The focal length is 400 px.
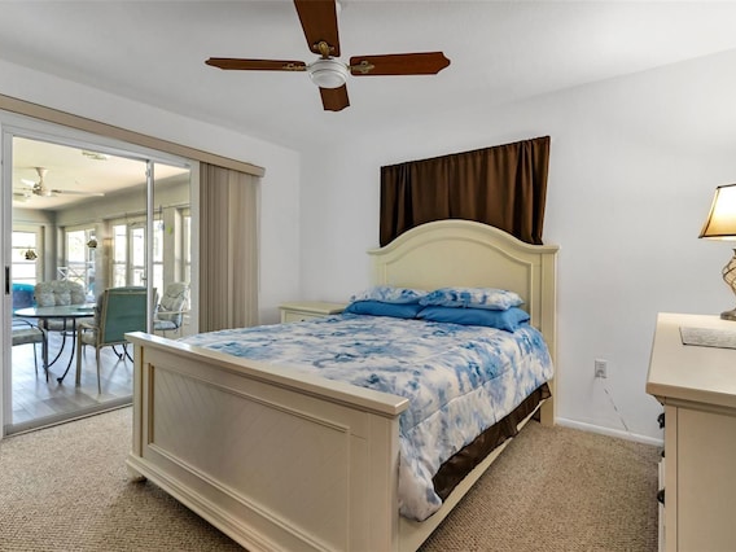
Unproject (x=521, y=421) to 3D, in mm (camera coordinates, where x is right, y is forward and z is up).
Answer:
(844, 2224, -801)

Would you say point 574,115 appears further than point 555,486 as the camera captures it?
Yes

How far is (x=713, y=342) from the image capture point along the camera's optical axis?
4.45ft

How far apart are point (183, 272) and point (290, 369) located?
256cm

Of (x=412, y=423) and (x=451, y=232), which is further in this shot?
(x=451, y=232)

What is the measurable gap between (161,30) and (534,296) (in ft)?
9.24

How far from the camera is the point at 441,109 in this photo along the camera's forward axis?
3289 mm

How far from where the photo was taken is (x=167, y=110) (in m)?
3.24

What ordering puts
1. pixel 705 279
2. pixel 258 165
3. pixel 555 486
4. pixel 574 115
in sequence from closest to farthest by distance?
pixel 555 486 < pixel 705 279 < pixel 574 115 < pixel 258 165

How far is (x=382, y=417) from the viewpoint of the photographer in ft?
3.75

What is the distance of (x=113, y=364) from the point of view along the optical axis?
3.48 meters

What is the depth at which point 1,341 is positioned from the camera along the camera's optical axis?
2.51m

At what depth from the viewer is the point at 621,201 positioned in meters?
2.66

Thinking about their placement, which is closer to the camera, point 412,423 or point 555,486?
point 412,423

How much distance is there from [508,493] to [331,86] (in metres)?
2.18

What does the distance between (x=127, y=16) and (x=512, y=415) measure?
2.81 meters

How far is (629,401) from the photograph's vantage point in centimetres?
264

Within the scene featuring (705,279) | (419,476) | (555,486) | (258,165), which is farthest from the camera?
(258,165)

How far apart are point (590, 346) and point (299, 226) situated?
304 cm

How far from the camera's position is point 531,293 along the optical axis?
9.50 ft

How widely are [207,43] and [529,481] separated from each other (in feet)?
9.73

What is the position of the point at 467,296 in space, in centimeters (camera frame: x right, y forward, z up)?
(67, 273, -14)

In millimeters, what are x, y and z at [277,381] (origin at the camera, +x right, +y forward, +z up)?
(-313, 1397, -366)
